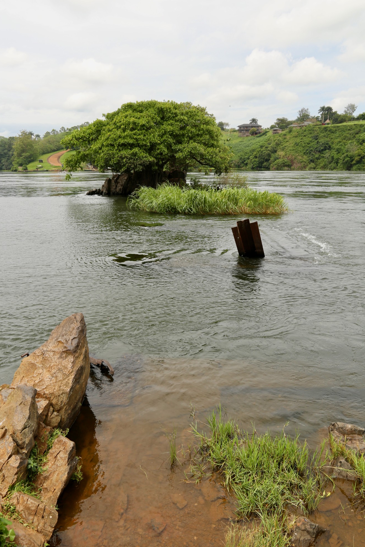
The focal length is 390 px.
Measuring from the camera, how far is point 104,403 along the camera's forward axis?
554 cm

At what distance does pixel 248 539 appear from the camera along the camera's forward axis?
3399 mm

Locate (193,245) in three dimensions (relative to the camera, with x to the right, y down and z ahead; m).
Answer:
(0.49, -1.22, 16.82)

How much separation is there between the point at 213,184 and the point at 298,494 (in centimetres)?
3151

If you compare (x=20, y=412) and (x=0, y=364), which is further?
(x=0, y=364)

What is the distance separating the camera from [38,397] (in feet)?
15.0

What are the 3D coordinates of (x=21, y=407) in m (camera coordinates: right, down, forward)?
(-1.67, 1.39, 3.98)

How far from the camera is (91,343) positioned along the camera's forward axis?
24.8 feet

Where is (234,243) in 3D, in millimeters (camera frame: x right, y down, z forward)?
(2332, -1357, 17323)

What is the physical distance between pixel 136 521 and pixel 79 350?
2285 millimetres

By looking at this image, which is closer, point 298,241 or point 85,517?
point 85,517

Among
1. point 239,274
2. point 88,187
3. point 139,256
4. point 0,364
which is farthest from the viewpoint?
point 88,187

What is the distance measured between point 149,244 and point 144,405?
39.9 feet

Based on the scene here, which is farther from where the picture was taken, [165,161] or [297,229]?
[165,161]

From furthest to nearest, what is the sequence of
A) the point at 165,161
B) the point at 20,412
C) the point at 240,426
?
1. the point at 165,161
2. the point at 240,426
3. the point at 20,412

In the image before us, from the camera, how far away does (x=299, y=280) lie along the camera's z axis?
1186cm

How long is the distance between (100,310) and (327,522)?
6.75 metres

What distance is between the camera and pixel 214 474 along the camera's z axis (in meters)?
4.27

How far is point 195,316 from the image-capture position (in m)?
9.09

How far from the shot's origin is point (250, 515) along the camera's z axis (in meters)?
3.75

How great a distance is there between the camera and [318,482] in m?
4.13

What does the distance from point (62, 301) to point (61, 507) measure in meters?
6.55

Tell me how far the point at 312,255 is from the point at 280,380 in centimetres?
977
